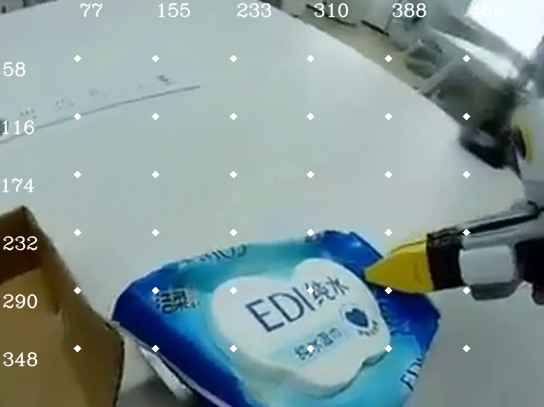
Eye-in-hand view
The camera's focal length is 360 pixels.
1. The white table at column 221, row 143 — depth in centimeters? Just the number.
34.2
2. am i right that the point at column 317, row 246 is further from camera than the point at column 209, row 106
no
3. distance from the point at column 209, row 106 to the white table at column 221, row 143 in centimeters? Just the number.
7.1
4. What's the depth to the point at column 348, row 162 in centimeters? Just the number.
37.8
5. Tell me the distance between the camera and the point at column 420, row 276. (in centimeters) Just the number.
19.3
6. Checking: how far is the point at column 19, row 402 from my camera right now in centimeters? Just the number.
8.8
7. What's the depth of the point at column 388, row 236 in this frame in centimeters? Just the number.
30.9
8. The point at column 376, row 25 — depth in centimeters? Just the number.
405.2
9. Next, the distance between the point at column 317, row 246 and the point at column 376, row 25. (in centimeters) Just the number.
468.8
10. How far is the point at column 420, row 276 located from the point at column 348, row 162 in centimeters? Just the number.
20.4
